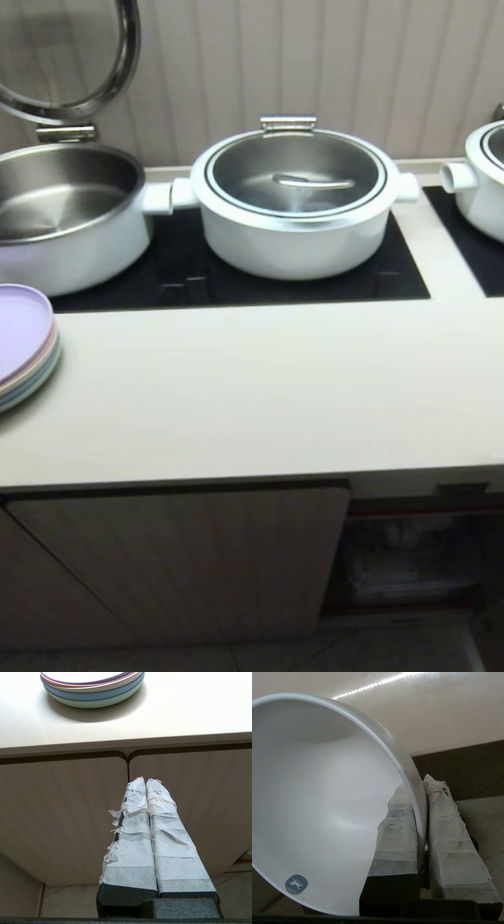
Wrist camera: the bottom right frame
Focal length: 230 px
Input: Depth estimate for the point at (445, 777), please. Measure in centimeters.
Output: The camera is 105.6 cm from the point at (445, 777).
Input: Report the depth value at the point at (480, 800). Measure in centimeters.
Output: It's roughly 103.4 cm from the lens.
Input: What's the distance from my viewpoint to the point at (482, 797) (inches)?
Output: 40.4 in from the camera.
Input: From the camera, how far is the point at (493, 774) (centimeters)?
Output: Roughly 97.7 cm.
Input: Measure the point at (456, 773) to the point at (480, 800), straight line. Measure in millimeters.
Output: Estimated: 175 mm.
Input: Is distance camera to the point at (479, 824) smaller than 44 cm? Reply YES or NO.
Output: NO
